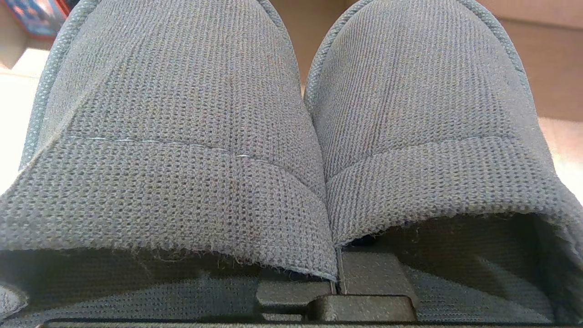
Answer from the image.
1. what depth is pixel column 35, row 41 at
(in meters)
around 0.706 m
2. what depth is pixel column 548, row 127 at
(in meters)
around 0.815 m
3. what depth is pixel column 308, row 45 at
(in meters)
around 0.773 m
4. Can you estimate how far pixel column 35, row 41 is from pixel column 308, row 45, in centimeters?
around 66.9 cm
